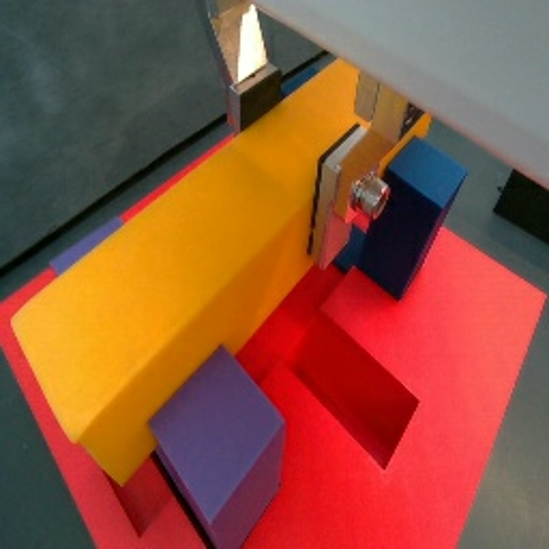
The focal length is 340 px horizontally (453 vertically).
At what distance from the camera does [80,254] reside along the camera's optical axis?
136mm

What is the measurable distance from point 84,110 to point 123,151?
0.133 ft

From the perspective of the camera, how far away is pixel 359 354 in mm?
183

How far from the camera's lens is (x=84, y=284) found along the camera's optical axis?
0.097 meters

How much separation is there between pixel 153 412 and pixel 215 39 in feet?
0.314

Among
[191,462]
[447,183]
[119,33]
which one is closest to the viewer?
[191,462]

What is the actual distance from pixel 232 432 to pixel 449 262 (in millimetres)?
170

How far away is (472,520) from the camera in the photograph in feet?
0.607

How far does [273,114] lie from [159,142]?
240mm

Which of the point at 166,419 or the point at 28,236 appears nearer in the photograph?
the point at 166,419

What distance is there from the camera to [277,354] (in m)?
0.188

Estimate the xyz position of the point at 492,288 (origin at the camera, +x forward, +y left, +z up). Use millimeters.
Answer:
(198, -134, -5)

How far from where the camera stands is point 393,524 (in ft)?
0.449

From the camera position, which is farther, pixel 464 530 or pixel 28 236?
pixel 28 236

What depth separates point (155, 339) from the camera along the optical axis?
8.9 cm

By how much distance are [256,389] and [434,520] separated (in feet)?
0.306

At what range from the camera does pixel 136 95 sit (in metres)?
0.330

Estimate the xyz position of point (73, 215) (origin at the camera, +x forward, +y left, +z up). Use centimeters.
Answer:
(30.0, 17.5, 4.2)

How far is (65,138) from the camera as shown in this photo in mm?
296

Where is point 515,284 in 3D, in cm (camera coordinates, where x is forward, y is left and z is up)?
(20.0, -14.9, -0.3)

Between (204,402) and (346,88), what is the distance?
0.116 metres

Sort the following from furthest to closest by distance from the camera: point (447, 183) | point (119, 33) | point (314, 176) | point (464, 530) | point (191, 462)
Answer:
1. point (119, 33)
2. point (464, 530)
3. point (447, 183)
4. point (314, 176)
5. point (191, 462)
